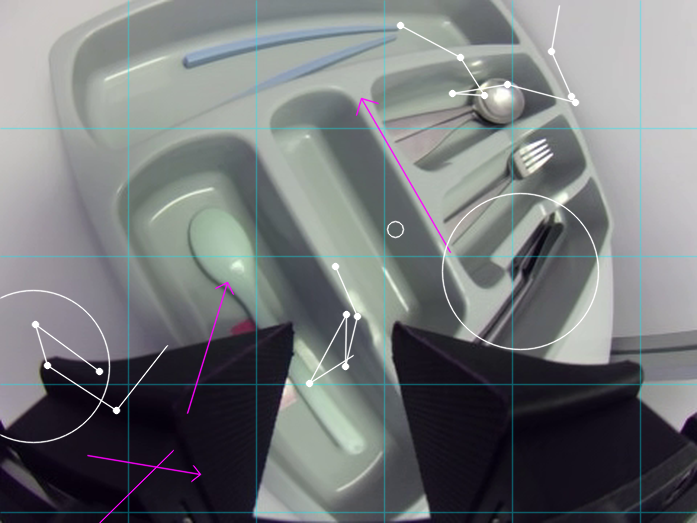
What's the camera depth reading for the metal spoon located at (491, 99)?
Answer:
9.5in
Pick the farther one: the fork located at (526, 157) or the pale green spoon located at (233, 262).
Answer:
the fork
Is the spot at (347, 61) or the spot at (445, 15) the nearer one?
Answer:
the spot at (347, 61)
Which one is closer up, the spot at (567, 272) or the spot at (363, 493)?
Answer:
the spot at (363, 493)
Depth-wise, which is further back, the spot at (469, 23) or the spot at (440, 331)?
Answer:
the spot at (469, 23)
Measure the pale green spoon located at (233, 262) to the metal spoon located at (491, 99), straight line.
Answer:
9.6in
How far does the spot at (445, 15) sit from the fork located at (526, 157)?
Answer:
6.5in
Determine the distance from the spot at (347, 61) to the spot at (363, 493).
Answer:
10.2in
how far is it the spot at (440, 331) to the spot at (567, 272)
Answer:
6.4in
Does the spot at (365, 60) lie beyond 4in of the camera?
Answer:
yes
